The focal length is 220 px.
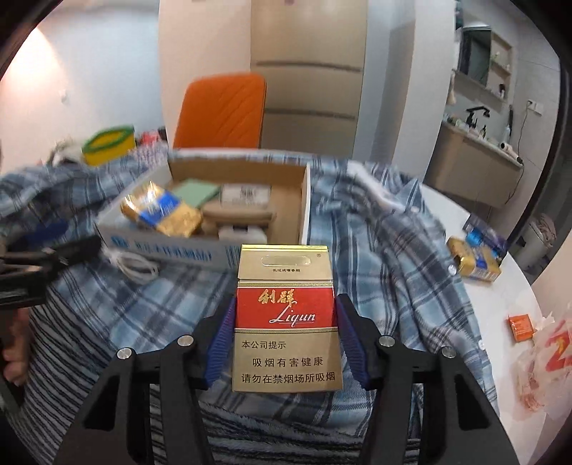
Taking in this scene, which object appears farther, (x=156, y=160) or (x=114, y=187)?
(x=156, y=160)

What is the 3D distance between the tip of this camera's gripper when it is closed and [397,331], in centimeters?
10.5

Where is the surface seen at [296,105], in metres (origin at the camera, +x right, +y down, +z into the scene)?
(0.047, -0.635, 0.889)

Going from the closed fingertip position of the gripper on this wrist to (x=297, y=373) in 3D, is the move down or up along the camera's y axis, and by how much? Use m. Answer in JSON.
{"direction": "down", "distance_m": 0.028}

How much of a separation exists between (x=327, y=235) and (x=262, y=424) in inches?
8.08

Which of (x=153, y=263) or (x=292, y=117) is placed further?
(x=292, y=117)

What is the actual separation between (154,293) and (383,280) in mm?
229

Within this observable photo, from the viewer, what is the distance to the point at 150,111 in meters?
2.341

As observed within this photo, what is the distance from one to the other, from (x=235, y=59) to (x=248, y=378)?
169.9 cm

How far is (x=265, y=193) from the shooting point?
0.210 m

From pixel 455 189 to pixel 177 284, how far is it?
5.026 feet

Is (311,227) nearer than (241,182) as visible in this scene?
Yes

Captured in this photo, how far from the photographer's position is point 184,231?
21.2 centimetres

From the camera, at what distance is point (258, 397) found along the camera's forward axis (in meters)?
0.127

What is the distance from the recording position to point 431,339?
0.138m

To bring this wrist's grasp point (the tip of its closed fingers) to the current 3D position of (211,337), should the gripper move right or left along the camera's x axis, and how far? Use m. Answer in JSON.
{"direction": "left", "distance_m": 0.032}

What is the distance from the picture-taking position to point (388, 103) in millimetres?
1077

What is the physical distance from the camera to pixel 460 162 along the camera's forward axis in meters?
0.933

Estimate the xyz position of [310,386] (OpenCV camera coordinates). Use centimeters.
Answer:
(1.2, 7.1, 9.0)

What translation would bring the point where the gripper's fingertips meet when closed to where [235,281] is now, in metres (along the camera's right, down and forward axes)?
(-0.049, 0.001, 0.071)

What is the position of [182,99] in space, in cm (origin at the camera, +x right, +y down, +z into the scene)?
(-81.9, -111.3, 132.4)

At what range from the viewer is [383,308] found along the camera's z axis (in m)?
0.174

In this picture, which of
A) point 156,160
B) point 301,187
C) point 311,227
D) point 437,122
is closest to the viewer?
point 311,227

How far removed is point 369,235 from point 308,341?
0.178 meters

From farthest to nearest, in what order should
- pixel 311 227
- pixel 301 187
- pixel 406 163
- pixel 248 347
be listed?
pixel 406 163 → pixel 301 187 → pixel 311 227 → pixel 248 347

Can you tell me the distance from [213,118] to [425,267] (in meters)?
0.690

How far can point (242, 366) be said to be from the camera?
9.5 centimetres
